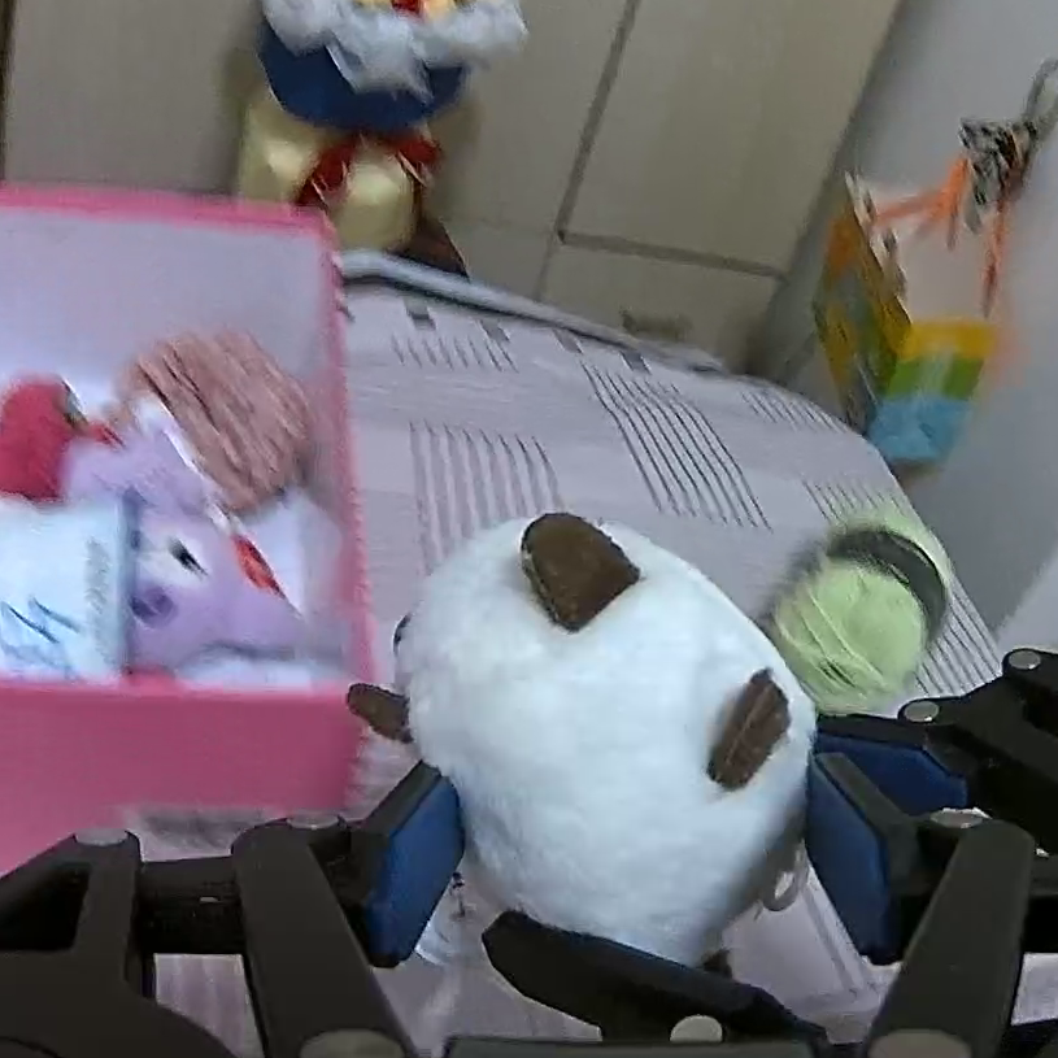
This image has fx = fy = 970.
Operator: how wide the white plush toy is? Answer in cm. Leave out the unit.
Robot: 7.7
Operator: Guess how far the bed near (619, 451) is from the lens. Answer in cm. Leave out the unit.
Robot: 55.8
